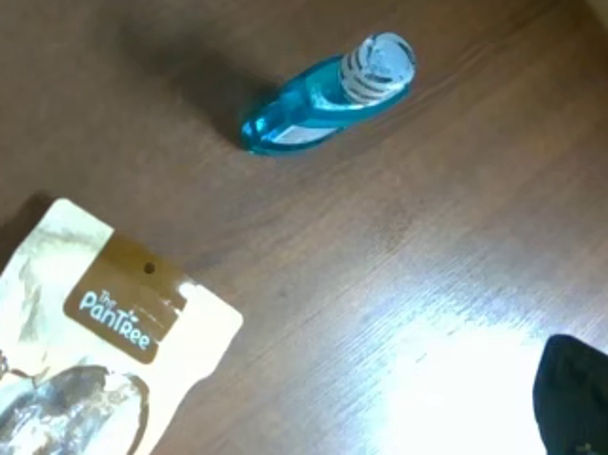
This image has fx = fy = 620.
Would a hand coming straight in from the left edge of the frame pass the blue bottle near x=355, y=84's horizontal position before reaching the cream packet near x=104, y=331's?
Options: no | yes
=> no
If your eyes travel up the frame, which of the blue bottle near x=355, y=84 or the cream packet near x=104, y=331 is the final one they meet?
Options: the blue bottle | the cream packet
=> the blue bottle
Reading this photo left to right like a line of text, which comes first, the cream packet near x=104, y=331 or the blue bottle near x=355, y=84?
Options: the blue bottle | the cream packet
=> the cream packet
